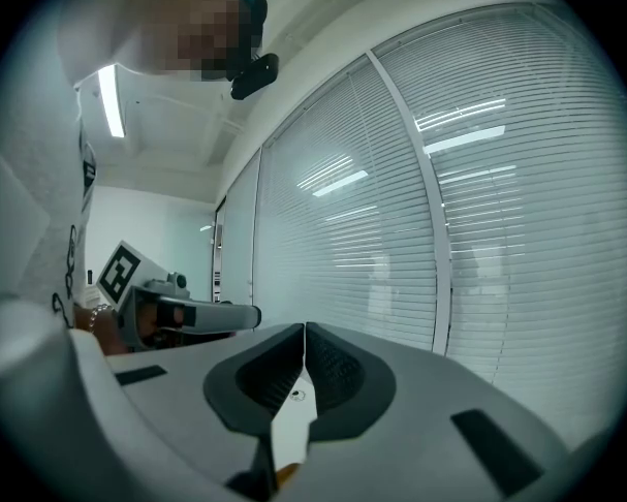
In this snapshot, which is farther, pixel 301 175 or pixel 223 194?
pixel 223 194

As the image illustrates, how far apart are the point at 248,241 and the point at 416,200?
1157 millimetres

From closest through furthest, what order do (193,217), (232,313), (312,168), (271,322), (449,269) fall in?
(232,313), (449,269), (312,168), (271,322), (193,217)

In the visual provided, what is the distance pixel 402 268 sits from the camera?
409 millimetres

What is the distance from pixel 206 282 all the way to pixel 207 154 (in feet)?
7.948

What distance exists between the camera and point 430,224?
0.360 metres

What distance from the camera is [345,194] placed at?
0.568 meters

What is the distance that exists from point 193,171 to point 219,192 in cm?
84.2

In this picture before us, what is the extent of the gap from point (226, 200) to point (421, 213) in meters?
2.278

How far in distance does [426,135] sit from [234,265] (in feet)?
5.303

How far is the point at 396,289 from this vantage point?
0.416m

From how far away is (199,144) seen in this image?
6.731 ft

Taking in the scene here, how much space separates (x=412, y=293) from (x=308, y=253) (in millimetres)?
442

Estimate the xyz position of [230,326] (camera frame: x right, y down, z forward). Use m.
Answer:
(-0.080, 0.074, 0.133)

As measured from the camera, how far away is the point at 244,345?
0.232 feet

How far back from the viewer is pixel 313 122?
2.467 ft

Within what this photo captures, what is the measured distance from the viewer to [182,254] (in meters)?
2.245

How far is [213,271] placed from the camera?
2598 mm

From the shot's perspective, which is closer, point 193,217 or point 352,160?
point 352,160

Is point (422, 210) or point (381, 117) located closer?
point (422, 210)

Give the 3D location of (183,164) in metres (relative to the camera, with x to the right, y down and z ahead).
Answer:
(-2.495, -1.663, 2.235)

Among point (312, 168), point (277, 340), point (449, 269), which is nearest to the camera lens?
point (277, 340)

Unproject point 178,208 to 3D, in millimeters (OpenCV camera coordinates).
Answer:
(-2425, -771, 2216)
